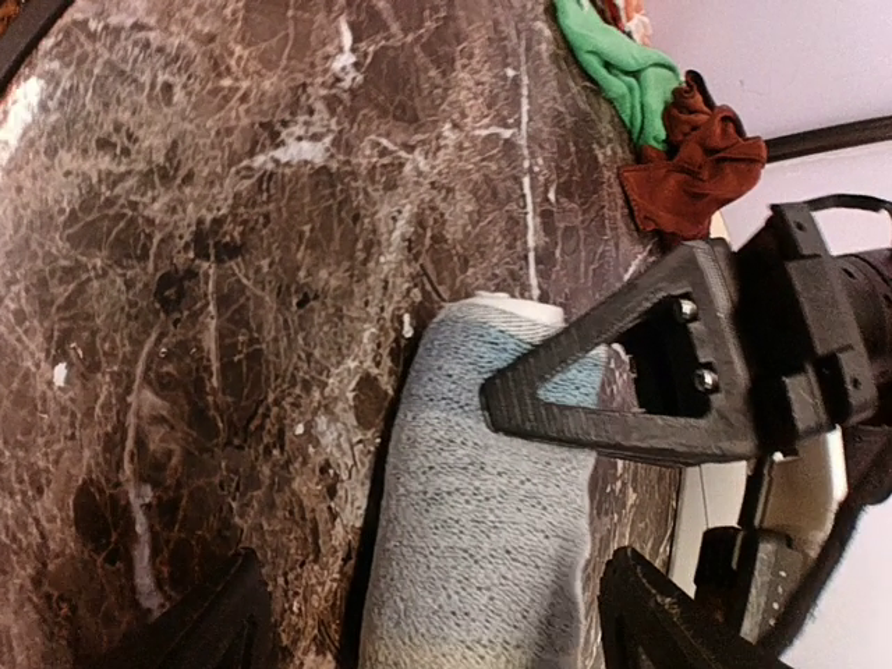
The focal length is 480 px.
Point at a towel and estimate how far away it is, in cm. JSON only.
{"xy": [481, 547], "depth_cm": 11.0}
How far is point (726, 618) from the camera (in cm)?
11.2
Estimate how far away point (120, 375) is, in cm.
9.0
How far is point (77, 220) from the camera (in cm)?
8.4
